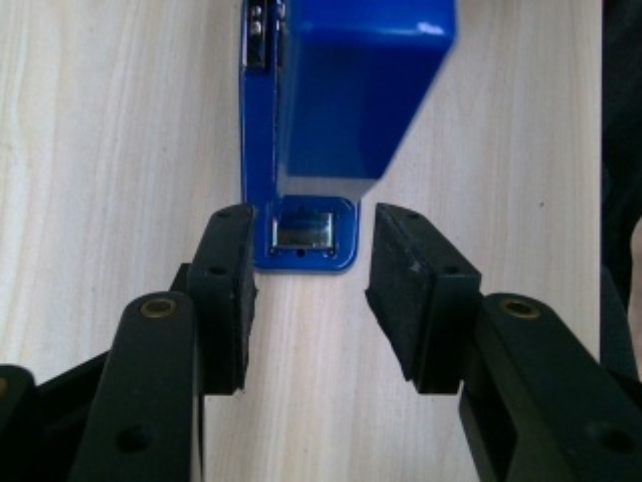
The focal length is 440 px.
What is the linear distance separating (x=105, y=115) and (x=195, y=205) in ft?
0.192

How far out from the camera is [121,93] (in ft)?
0.624

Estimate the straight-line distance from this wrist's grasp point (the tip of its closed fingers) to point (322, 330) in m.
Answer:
0.085

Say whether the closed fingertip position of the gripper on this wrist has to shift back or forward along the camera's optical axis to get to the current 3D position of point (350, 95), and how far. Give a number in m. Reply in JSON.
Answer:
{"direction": "back", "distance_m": 0.031}

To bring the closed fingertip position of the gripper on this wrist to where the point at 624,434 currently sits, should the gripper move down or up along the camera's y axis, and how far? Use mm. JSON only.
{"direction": "down", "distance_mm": 19}

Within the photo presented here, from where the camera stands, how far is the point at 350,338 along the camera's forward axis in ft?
0.622

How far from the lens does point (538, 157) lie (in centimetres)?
20.9

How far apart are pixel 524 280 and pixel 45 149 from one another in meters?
0.221

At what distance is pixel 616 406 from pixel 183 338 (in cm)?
5.6

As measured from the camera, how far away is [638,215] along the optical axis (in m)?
0.250

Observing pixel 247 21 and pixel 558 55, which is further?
pixel 558 55

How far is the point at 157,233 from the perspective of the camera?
18.5 centimetres

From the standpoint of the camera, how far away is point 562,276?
203 millimetres

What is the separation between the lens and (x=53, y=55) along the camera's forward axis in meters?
0.188

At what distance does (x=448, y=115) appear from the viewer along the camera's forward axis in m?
0.206

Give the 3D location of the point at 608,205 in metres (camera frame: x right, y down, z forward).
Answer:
(0.163, -0.020, 0.260)

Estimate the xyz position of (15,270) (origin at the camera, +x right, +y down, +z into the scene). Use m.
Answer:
(-0.132, 0.013, 0.177)

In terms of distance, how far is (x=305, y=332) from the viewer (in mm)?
188

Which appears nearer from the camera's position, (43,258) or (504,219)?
(43,258)

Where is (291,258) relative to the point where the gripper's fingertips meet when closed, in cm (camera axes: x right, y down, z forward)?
(-1.3, 0.5, 6.9)

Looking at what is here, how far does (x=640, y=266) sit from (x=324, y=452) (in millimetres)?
187

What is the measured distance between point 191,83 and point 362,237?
104mm

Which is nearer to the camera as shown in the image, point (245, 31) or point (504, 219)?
point (245, 31)

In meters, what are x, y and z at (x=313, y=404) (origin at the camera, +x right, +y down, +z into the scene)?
(-0.003, 0.069, 0.185)

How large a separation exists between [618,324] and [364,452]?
142mm
